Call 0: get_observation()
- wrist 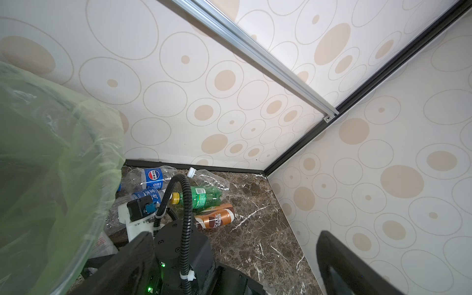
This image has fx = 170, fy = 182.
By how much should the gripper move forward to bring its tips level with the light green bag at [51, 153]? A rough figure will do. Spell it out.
Ten centimetres

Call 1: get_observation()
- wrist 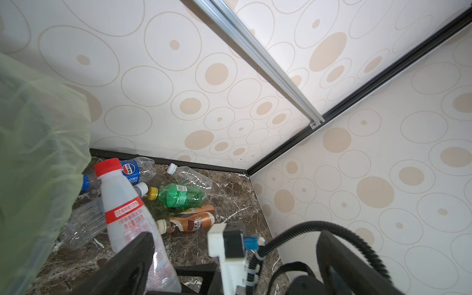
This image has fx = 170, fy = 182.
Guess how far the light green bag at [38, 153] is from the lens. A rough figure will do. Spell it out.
Thirteen centimetres

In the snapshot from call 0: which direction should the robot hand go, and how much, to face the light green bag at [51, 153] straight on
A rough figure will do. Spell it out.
Left by twenty centimetres / up by zero centimetres

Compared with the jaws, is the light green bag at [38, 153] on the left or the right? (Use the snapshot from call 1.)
Left

